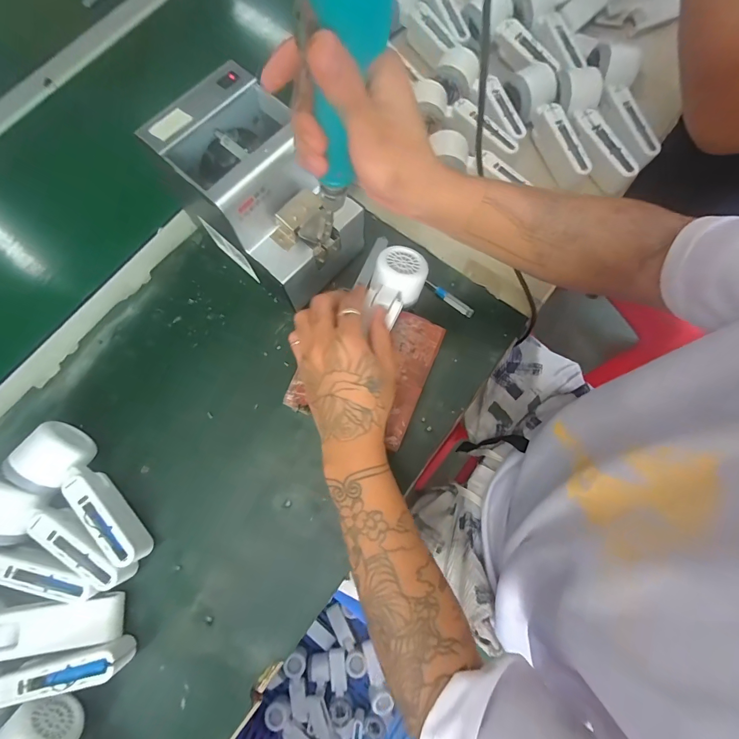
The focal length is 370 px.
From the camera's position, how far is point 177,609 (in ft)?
1.24

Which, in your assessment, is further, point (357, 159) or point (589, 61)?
point (589, 61)

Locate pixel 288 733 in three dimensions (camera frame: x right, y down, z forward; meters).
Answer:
(-0.204, 0.914, 0.928)

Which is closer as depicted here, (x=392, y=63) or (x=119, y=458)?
(x=392, y=63)

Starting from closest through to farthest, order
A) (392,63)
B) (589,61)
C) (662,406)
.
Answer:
(392,63), (662,406), (589,61)

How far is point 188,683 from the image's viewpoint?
35.9 centimetres

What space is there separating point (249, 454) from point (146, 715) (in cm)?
25.2

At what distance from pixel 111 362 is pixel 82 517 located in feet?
0.56

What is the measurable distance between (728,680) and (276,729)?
113.0 cm

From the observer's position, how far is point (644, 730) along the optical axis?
0.19 m

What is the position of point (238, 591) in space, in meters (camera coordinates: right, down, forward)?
(-0.135, 0.229, 0.381)

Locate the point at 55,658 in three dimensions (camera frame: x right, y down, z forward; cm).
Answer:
(-28.5, 26.2, 33.6)

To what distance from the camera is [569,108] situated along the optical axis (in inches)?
18.67

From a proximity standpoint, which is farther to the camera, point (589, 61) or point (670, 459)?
point (589, 61)

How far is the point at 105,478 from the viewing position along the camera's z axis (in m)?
0.40

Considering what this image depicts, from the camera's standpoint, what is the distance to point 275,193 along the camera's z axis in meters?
0.38

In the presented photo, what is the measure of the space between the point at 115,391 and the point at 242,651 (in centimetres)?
30.7

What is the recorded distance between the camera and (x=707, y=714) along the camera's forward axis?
0.17 m

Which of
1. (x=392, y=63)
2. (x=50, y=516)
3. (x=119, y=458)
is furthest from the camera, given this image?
(x=119, y=458)

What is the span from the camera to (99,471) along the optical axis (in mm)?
398

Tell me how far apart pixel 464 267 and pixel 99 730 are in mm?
601

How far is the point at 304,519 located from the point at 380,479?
136 millimetres

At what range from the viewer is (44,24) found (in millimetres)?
793
